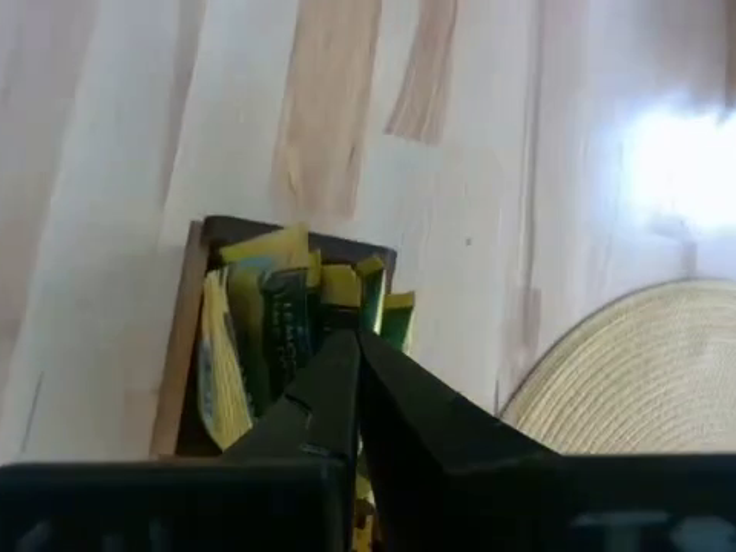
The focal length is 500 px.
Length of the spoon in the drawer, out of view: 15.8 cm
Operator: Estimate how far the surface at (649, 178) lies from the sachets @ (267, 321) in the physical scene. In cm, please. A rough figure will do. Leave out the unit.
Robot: 27
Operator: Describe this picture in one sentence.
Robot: A dark gripper reaches over a wooden box filled with yellow and green packets on a pale wooden surface, with part of a round woven mat at the right.
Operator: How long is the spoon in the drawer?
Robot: The spoon in the drawer is 15.8 cm long.
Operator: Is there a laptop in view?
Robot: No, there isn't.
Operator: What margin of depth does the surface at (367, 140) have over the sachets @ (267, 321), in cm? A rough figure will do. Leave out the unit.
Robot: 11
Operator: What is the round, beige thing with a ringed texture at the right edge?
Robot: It looks like a woven placemat.
